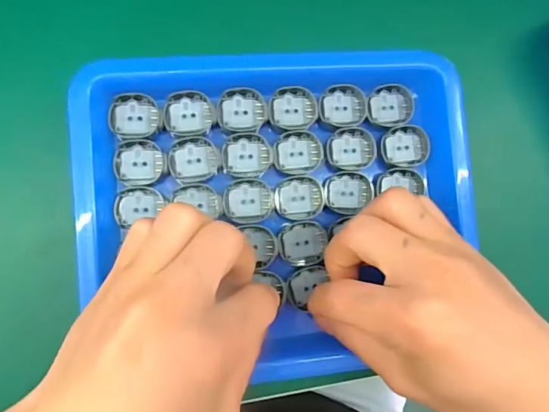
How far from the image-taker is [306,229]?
0.259m

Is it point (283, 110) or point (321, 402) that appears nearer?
point (283, 110)

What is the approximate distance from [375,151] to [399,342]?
119 millimetres

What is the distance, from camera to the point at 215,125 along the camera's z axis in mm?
255

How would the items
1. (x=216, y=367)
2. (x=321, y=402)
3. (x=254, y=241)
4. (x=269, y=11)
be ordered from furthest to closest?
(x=321, y=402) → (x=269, y=11) → (x=254, y=241) → (x=216, y=367)

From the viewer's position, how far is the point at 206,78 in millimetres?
254

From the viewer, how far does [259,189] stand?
0.257 m

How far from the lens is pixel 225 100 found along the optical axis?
0.256 m

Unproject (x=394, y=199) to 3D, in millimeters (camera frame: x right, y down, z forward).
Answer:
(58, -3, 214)

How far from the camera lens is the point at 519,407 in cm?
19.1

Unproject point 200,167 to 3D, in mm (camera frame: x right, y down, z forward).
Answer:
(-42, -22, 254)

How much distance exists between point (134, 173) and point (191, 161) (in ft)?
0.104

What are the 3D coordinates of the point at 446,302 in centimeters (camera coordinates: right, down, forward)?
(7.1, 3.9, 18.4)

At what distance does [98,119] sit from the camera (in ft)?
0.783

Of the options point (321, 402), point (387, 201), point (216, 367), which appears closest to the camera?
point (216, 367)

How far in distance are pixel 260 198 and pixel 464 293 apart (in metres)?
0.119

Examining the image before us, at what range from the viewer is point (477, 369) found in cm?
18.8

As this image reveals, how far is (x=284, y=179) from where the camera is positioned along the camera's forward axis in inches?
10.20

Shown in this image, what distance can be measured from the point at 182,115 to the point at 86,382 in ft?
0.477

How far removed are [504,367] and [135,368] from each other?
0.150 meters

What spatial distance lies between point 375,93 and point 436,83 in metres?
0.035

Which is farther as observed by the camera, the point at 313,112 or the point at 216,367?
the point at 313,112

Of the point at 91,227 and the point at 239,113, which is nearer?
the point at 91,227
